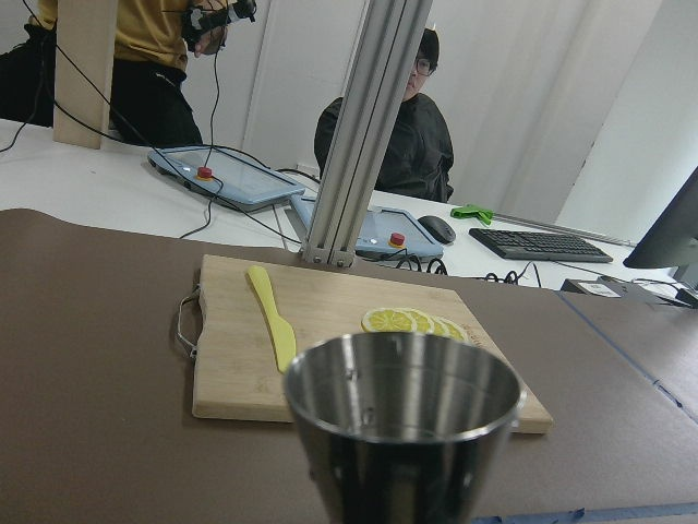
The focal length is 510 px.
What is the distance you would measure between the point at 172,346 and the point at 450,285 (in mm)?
419

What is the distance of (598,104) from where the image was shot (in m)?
2.228

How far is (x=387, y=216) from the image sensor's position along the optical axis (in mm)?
1156

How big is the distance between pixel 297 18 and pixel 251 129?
54.6 cm

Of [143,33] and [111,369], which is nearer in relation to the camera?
[111,369]

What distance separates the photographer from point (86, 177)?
964mm

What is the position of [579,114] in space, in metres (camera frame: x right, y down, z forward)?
(1.049, -0.687, 2.311)

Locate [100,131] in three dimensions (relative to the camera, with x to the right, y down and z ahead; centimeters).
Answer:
(-54.1, -29.0, 110.2)

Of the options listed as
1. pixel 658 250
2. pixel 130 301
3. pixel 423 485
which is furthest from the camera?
pixel 658 250

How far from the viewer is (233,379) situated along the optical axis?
40.5 cm

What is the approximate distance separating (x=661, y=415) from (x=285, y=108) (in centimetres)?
221.4

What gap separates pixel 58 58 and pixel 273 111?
4.892 feet

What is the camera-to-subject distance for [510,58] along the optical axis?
2673mm

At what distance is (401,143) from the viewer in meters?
1.526

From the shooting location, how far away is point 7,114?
47.29 inches

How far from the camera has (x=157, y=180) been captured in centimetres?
105.1

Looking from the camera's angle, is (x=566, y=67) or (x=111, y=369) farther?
(x=566, y=67)

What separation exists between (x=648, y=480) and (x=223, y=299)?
0.436 m

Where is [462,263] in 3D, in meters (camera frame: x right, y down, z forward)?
(0.248, -0.003, 1.111)

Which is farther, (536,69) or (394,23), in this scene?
(536,69)

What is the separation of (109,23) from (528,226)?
1.207 metres

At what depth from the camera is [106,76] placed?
1066 millimetres

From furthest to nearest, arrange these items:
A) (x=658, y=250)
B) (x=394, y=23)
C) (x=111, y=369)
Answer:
(x=658, y=250)
(x=394, y=23)
(x=111, y=369)
